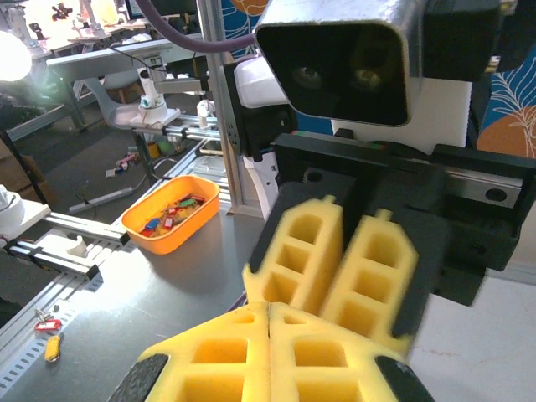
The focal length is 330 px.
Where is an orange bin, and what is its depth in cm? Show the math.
Position in the image: (136, 217)
Endpoints: (134, 241), (216, 185)
Apparent size = √((216 − 134)² + (241 − 185)²) = 99 px
Actual size ≈ 24.9 cm
Depth = focal length × actual size ÷ apparent size = 330 × 24.9 ÷ 99 = 83.0 cm
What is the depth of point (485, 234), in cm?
12.0
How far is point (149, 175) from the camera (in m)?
2.095
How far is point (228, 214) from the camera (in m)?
0.876
